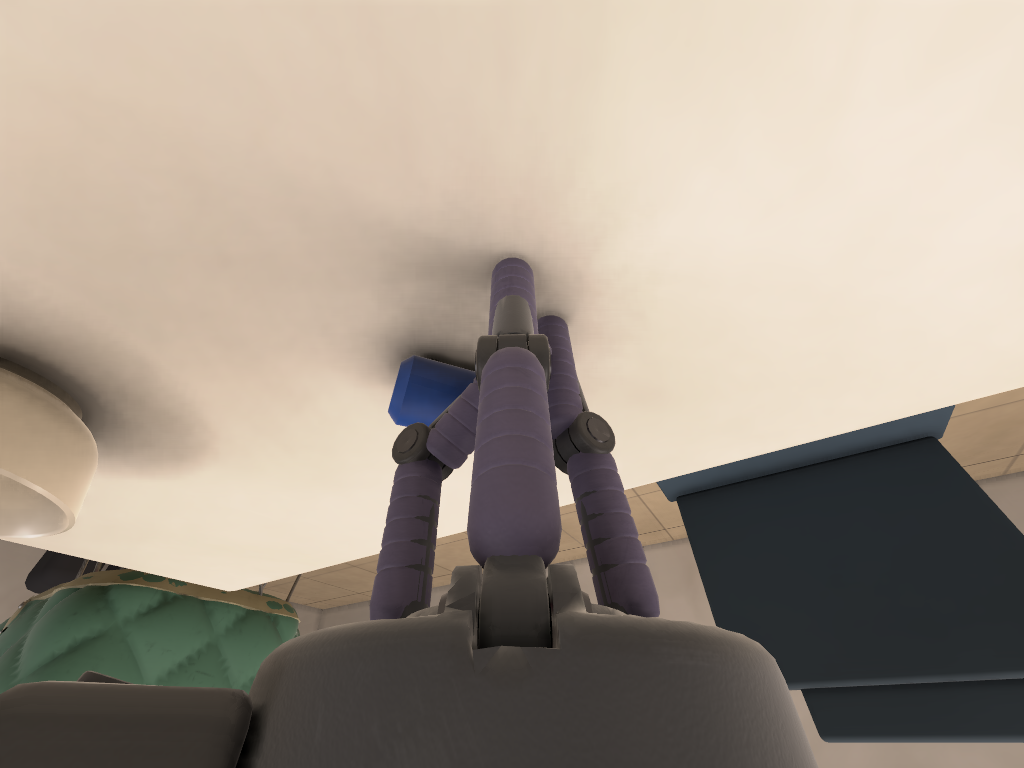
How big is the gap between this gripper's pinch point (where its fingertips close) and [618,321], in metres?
0.042

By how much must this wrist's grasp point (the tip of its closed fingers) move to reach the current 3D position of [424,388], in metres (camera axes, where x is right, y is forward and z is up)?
(-0.032, 0.007, -0.019)

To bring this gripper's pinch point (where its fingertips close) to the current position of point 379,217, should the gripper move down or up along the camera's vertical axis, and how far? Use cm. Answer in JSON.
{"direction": "up", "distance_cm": 3.2}

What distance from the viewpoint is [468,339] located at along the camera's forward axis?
0.149m

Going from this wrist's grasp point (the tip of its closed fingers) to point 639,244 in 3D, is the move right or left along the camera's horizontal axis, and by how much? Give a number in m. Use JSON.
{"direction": "right", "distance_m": 0.040}

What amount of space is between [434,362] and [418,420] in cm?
2.3

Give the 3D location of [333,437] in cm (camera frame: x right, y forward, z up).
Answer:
(-9.2, 19.8, -2.8)

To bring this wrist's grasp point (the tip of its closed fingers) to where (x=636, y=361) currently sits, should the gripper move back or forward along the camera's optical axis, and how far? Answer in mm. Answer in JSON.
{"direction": "forward", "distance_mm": 28}

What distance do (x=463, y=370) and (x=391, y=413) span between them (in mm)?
32

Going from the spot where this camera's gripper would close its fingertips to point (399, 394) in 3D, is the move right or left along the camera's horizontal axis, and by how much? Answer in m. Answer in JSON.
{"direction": "left", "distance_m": 0.041}

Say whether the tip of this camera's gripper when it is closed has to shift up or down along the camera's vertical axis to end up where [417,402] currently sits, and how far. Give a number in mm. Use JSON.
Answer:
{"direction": "down", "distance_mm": 24}

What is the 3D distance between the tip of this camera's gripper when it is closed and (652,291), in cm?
5.1

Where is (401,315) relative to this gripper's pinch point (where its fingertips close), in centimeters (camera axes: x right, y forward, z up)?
(-4.1, 0.9, 0.8)

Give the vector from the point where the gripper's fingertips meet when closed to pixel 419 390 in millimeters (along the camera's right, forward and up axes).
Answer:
(-34, 6, -20)

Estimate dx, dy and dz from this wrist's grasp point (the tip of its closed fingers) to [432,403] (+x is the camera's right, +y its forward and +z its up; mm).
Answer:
(-29, 8, -25)

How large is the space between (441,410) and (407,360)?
0.024 meters

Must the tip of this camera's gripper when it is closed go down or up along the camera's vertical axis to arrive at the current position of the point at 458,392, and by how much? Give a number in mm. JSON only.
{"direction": "down", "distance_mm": 21}

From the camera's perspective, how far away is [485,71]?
0.089m

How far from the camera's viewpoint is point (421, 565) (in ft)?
0.303

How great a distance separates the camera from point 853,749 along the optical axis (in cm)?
154.6
